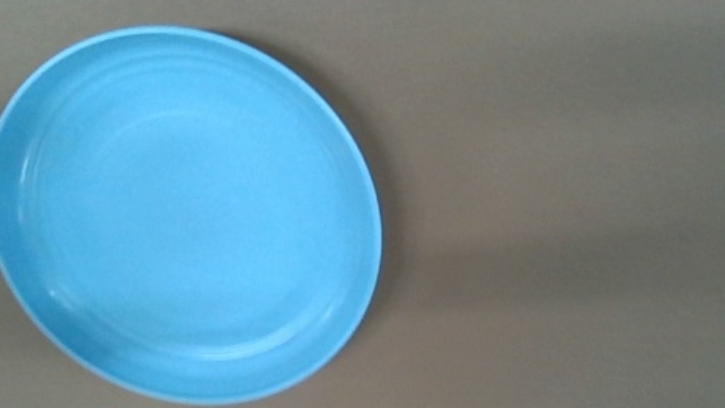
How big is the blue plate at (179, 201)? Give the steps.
Actual size ≈ 19.8 cm
Edge pixels: (38, 70), (327, 359)
Apparent size = √((327 − 38)² + (359 − 70)²) = 409 px
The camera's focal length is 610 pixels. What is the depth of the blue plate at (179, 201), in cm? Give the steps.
Distance from the camera = focal length × actual size / apparent size = 610 × 19.8 / 409 = 29.5 cm
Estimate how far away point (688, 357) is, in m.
0.33
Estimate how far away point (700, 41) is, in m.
0.26
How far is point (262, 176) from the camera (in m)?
0.30
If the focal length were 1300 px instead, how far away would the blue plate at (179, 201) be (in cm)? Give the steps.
Distance from the camera = focal length × actual size / apparent size = 1300 × 19.8 / 409 = 62.9 cm
